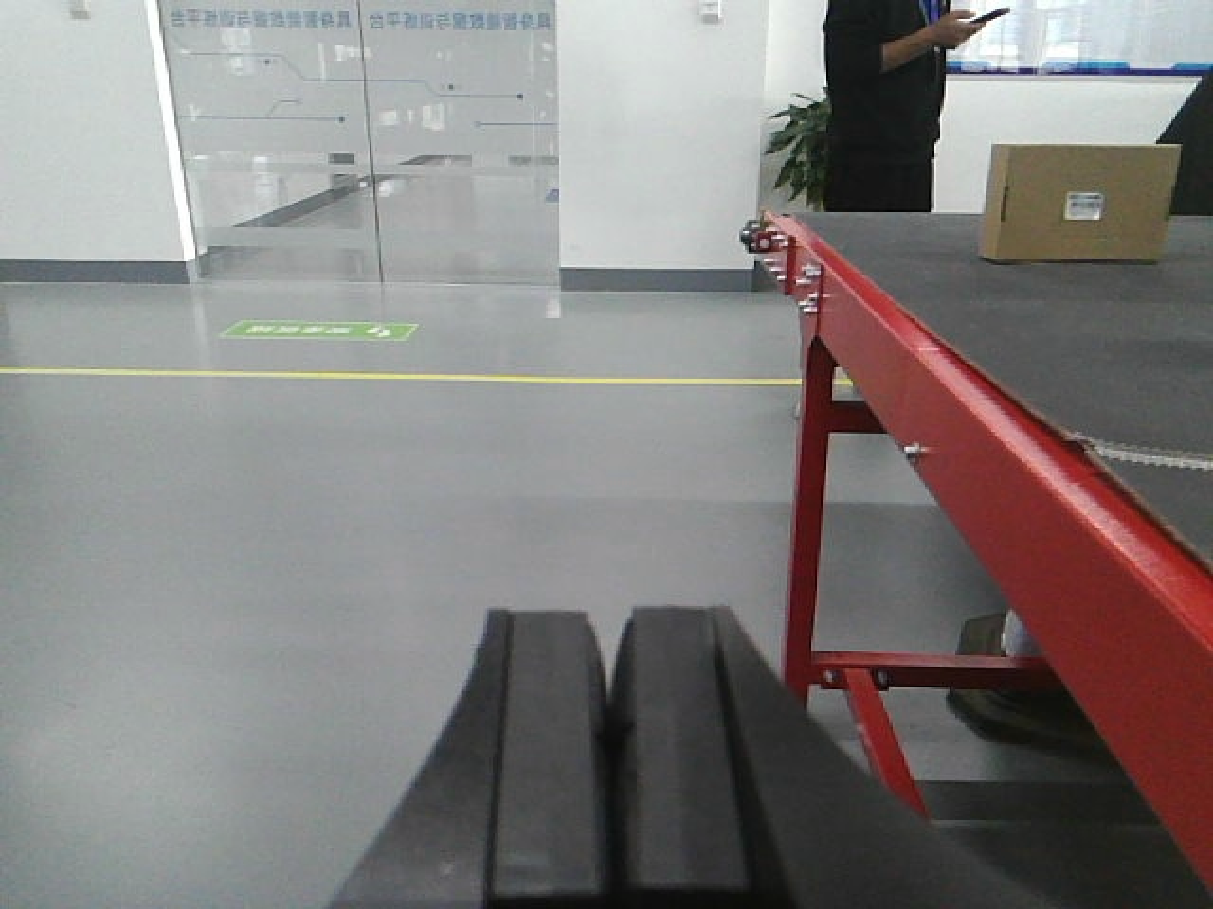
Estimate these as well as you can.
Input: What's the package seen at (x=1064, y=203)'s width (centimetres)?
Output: 15.0 centimetres
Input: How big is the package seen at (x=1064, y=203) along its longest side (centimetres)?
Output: 24.3 centimetres
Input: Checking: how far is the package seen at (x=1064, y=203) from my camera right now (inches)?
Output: 49.6 inches
